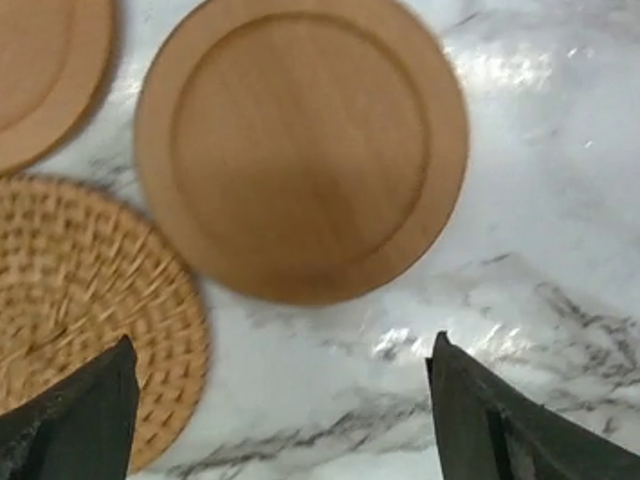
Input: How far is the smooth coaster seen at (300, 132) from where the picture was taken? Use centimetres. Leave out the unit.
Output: 19.2
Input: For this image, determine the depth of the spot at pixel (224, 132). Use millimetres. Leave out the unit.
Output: 191
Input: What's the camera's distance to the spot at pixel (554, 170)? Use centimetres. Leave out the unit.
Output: 20.2
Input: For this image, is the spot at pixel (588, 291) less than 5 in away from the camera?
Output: no
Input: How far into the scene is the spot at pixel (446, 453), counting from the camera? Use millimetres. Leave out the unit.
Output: 132
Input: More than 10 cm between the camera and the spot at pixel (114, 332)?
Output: yes
